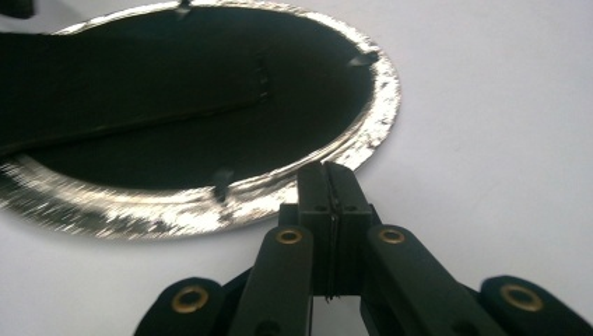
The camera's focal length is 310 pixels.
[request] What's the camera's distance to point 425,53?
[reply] 16.1 centimetres.
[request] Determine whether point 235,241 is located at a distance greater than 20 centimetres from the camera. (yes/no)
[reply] No.
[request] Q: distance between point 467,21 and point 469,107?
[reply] 6.9 centimetres.
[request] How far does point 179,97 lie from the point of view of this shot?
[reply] 11.4 centimetres.
